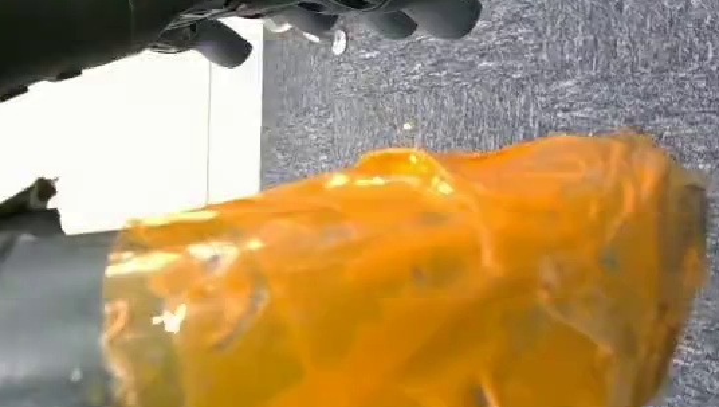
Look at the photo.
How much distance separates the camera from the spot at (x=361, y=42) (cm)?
77
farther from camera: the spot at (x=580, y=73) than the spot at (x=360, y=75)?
No
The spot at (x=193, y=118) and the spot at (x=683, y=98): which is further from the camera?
spot at (x=193, y=118)
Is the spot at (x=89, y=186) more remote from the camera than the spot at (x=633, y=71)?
Yes
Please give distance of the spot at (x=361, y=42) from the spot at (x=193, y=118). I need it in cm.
38
